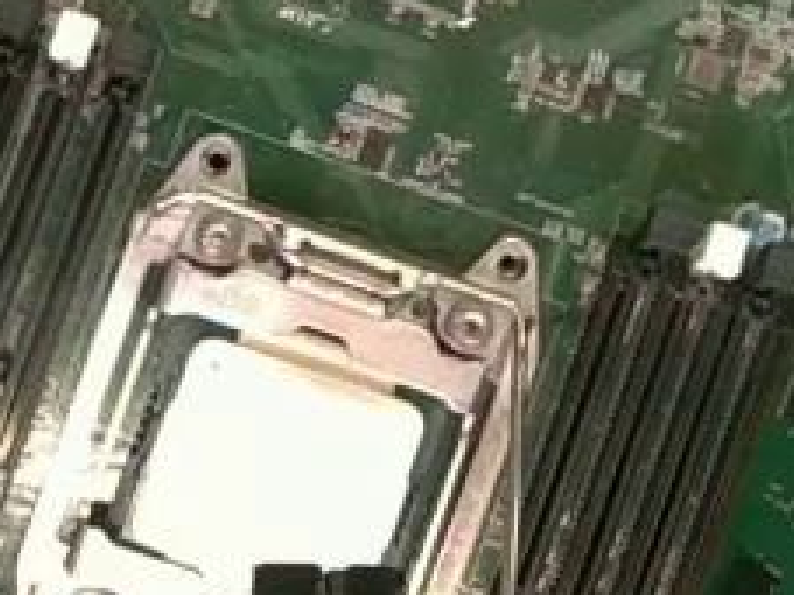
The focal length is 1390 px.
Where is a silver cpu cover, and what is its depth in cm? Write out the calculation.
Pixel: (299, 393)
Edges: (78, 392), (483, 527)
Apparent size = sqrt((483 - 78)**2 + (527 - 392)**2) = 427 px
True size ~ 7.5 cm
Depth = focal length * true size / apparent size = 1390 * 7.5 / 427 = 24.4 cm
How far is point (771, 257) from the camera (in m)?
0.230
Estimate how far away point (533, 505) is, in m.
0.244
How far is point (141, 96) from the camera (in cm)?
24.4
